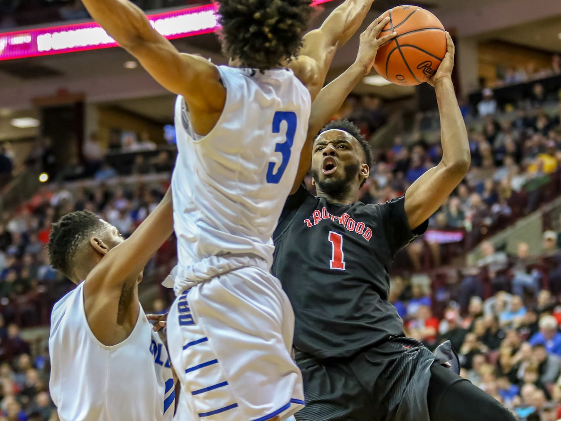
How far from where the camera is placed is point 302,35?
10.3ft

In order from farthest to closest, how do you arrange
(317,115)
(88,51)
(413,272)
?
1. (88,51)
2. (413,272)
3. (317,115)

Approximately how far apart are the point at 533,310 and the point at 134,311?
7444mm

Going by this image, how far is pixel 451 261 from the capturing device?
1346 cm

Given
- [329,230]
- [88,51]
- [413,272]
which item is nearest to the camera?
[329,230]

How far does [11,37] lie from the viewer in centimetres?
2083

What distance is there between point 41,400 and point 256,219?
1007 centimetres

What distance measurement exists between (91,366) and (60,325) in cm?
21

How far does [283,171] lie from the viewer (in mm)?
3035

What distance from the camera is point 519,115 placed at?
55.0 ft

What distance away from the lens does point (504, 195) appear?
45.9 ft

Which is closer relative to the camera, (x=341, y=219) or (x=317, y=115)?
(x=317, y=115)

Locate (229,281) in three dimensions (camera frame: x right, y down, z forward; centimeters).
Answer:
(-16, 23, 288)

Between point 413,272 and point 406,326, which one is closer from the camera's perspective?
point 406,326

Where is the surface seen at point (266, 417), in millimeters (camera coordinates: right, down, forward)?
(-44, 655, 2867)

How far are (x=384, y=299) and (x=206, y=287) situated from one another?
4.86 feet

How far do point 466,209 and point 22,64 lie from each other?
511 inches

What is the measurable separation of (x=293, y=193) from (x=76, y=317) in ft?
4.12

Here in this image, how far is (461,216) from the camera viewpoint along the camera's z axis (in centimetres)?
1397

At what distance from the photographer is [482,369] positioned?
9.04 meters

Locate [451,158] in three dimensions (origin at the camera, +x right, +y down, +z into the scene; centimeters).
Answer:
(76, -23, 405)

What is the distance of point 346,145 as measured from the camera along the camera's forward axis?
439 centimetres

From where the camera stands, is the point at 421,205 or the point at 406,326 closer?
the point at 421,205
